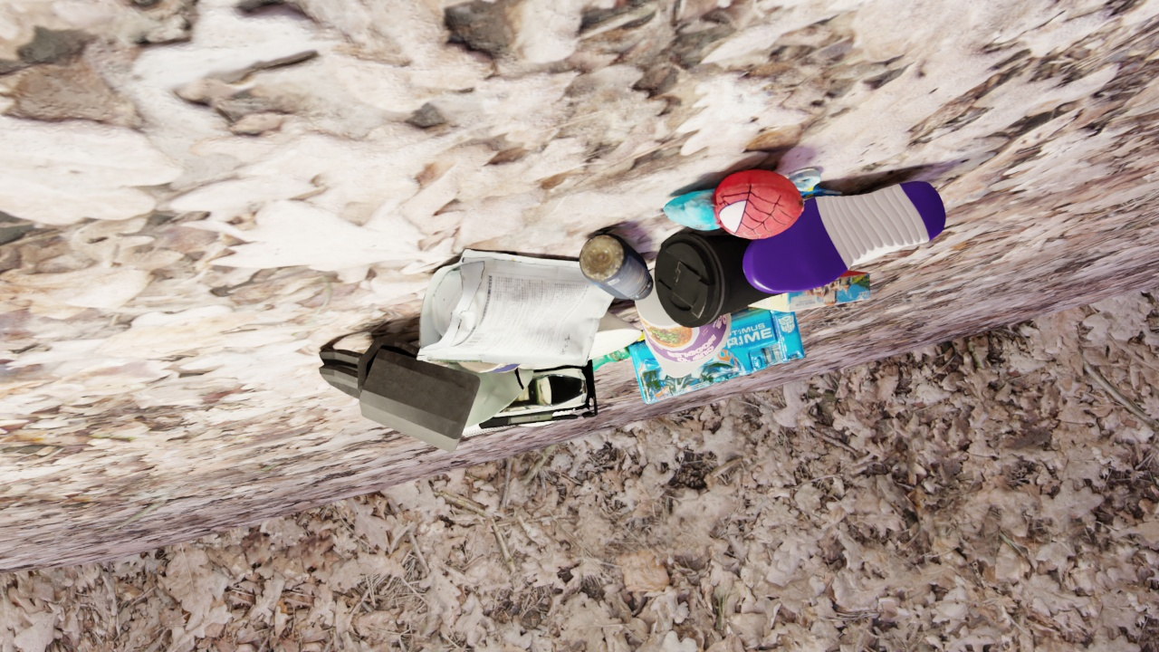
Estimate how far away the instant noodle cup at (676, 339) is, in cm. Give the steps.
Opposite edges: (635, 302), (728, 338)
Real size ~ 13.0 cm
Size in pixels = sqrt((728 - 635)**2 + (338 - 302)**2) = 100 px
Focal length ~ 830 px
Depth = focal length * real size / size in pixels = 830 * 13.0 / 100 = 107.9 cm
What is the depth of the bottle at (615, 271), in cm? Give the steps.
Opposite edges: (586, 241), (646, 297)
Real size ~ 9.0 cm
Size in pixels = sqrt((646 - 586)**2 + (297 - 241)**2) = 82 px
Depth = focal length * real size / size in pixels = 830 * 9.0 / 82 = 91.1 cm
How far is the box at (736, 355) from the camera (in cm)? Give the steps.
Opposite edges: (635, 375), (798, 327)
Real size ~ 25.0 cm
Size in pixels = sqrt((798 - 635)**2 + (375 - 327)**2) = 170 px
Depth = focal length * real size / size in pixels = 830 * 25.0 / 170 = 122.1 cm
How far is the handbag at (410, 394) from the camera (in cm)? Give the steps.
Opposite edges: (319, 354), (469, 415)
Real size ~ 20.3 cm
Size in pixels = sqrt((469 - 319)**2 + (415 - 354)**2) = 162 px
Depth = focal length * real size / size in pixels = 830 * 20.3 / 162 = 104.0 cm
